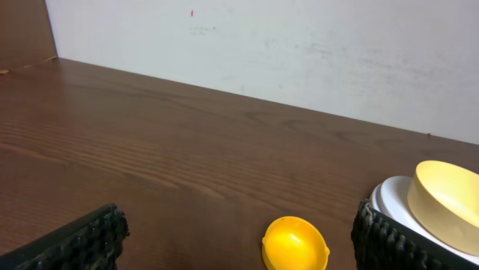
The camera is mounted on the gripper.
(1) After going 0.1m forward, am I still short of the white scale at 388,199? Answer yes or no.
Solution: yes
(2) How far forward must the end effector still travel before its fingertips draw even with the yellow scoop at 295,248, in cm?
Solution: 11.1cm
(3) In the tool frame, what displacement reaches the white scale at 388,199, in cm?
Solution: 18.7cm right, 13.6cm down, 17.0cm forward
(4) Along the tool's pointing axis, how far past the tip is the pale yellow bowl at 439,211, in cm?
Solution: 12.0cm
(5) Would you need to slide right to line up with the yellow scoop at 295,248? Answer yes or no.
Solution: yes
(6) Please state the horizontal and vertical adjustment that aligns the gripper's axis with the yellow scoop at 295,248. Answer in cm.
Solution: 5.9cm right, 15.3cm down
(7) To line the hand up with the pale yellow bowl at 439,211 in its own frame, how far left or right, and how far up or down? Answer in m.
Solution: 0.207m right, 0.109m down
